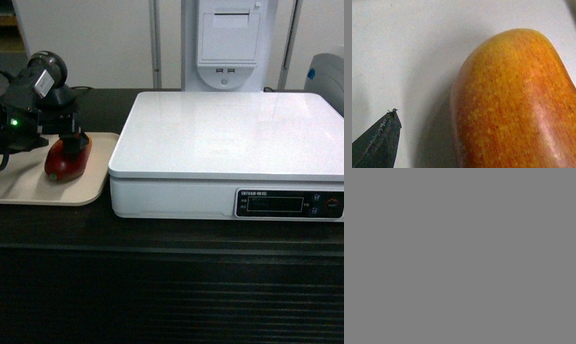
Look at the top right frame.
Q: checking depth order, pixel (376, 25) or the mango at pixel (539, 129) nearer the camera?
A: mango at pixel (539, 129)
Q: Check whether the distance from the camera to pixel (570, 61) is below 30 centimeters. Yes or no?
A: Yes.
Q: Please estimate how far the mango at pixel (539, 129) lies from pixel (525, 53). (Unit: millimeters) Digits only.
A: 29
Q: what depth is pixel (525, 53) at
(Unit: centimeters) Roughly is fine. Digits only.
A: 10
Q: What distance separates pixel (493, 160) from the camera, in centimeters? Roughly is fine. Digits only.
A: 8
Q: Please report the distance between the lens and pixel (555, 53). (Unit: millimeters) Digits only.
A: 107
